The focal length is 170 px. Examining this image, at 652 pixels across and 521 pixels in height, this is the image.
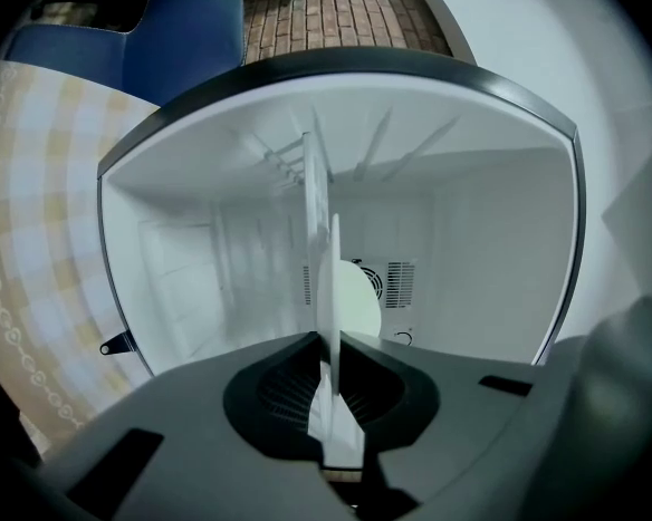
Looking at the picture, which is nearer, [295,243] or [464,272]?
[464,272]

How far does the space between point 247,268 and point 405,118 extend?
0.307 m

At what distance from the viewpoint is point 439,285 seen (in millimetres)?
254

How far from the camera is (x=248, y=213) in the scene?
0.887ft

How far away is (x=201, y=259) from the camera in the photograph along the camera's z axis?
0.820ft

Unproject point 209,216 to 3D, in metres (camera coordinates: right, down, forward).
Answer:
(-0.207, -0.076, 0.259)

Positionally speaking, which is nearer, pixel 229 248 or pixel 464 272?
pixel 464 272

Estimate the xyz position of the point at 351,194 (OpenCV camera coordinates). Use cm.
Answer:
(3.9, -10.3, 25.1)

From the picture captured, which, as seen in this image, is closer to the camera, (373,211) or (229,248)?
(373,211)

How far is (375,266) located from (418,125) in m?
0.218

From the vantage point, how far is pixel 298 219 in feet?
0.871

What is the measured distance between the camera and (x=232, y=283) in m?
0.304

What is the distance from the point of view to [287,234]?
273 millimetres

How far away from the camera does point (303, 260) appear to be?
280mm

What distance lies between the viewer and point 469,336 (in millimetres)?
183

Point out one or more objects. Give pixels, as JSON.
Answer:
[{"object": "plate", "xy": [358, 301]}, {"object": "wire shelf", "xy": [310, 191]}]

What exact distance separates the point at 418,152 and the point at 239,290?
1.135 ft

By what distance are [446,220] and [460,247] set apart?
0.051 m
